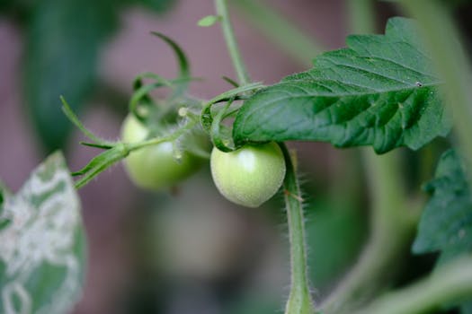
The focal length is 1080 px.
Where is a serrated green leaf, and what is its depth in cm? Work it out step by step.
Location: (353, 97)
Endpoints: (235, 122), (438, 79)
Size in pixels = √((438 - 235)² + (122 - 79)²) = 208 px
Actual size ≈ 5.2 cm
Depth = focal length · actual size / size in pixels = 1080 · 5.2 / 208 = 27.0 cm
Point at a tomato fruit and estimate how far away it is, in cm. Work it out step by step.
Location: (156, 159)
Endpoints: (121, 138), (190, 175)
Size in pixels = √((190 - 121)² + (175 - 138)²) = 78 px
Actual size ≈ 2.3 cm
Depth = focal length · actual size / size in pixels = 1080 · 2.3 / 78 = 31.8 cm
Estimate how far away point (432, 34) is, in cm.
19.9
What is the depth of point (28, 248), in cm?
28.7
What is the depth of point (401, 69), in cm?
27.6
